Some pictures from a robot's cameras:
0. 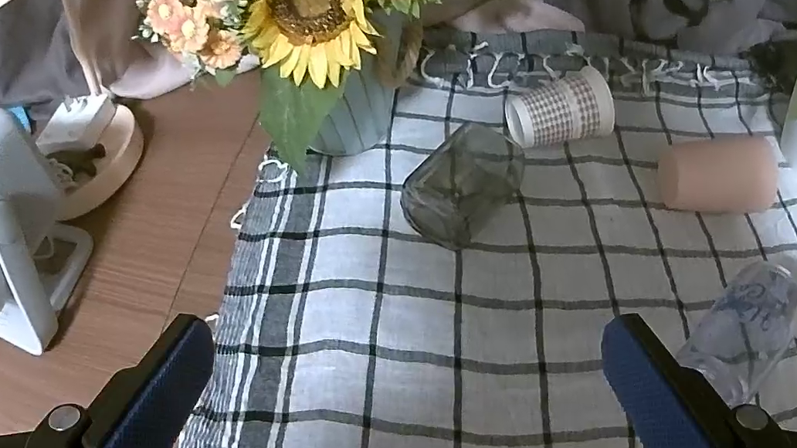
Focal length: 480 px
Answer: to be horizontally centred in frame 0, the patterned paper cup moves left.
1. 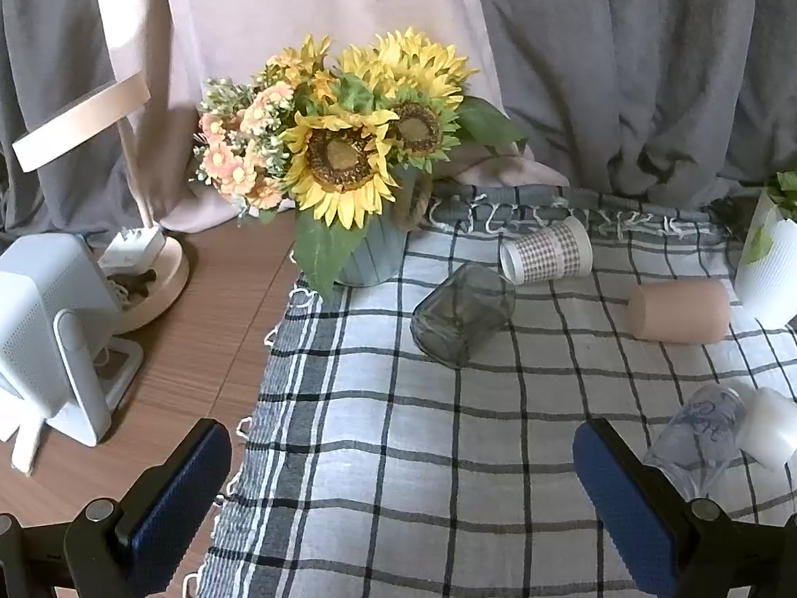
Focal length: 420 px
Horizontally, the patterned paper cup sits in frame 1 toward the right.
